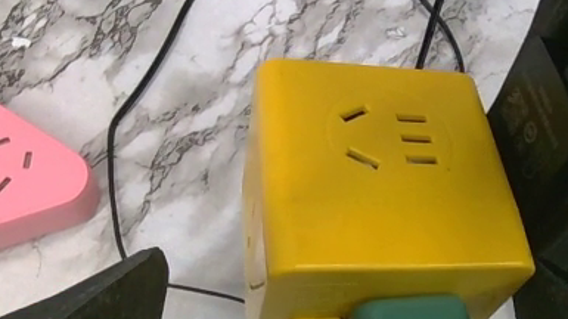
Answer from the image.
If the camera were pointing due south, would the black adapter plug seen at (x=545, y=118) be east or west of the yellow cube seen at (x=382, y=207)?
west

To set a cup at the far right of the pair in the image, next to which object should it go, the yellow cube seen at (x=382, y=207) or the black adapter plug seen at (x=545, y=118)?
the black adapter plug

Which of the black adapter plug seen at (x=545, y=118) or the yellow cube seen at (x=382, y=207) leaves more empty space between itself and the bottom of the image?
the black adapter plug

